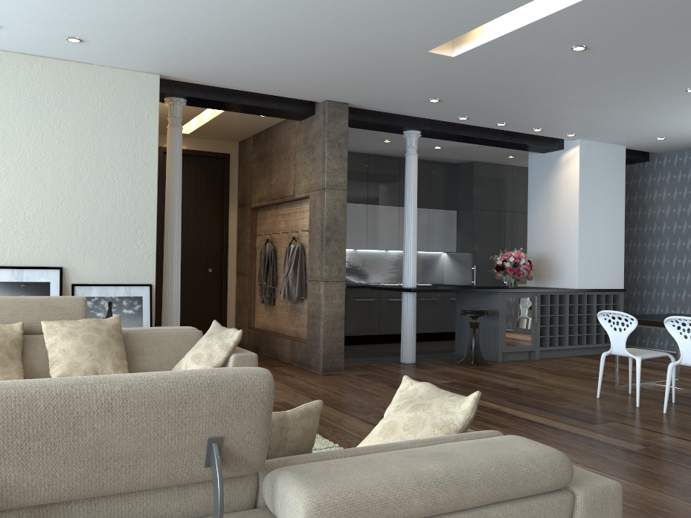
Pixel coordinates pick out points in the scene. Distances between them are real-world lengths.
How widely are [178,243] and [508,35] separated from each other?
381cm

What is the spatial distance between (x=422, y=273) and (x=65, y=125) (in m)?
6.85

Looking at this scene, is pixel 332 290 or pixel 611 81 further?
pixel 332 290

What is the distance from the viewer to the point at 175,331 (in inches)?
192

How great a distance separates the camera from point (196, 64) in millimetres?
6004

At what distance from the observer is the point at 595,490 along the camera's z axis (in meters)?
1.81

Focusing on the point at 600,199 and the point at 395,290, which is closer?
the point at 395,290

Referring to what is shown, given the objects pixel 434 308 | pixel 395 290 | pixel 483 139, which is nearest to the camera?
pixel 395 290

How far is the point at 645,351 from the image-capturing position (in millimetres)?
6048

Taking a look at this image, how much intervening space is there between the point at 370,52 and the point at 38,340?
11.2 feet

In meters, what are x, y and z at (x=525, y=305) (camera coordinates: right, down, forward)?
(2.36, 0.60, 8.59)

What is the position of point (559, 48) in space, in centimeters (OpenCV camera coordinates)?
(175, -172, 535)

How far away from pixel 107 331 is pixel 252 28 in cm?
250

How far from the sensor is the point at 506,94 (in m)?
6.78

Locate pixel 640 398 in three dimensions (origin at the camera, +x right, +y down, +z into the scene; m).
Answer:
(2.76, 1.31, 6.12)

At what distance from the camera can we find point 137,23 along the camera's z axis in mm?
5014

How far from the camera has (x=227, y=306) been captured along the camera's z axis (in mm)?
9666

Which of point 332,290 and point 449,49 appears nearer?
point 449,49

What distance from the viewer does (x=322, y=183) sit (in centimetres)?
723

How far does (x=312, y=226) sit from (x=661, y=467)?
446 centimetres

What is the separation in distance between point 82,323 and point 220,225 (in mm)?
5327

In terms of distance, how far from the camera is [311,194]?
7481 mm

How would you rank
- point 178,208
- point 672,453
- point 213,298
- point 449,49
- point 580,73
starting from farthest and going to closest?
point 213,298 > point 178,208 > point 580,73 > point 449,49 > point 672,453
